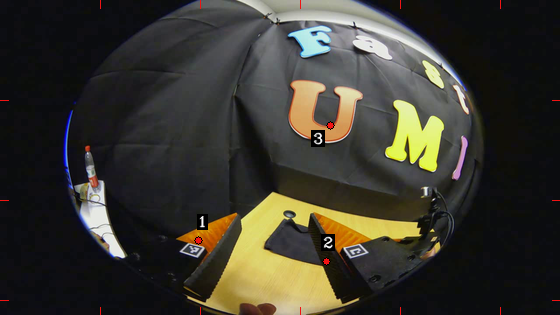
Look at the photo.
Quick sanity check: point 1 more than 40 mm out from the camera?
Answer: Yes.
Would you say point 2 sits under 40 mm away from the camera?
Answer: No.
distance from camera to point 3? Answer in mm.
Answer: 520
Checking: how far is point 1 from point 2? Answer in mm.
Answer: 101
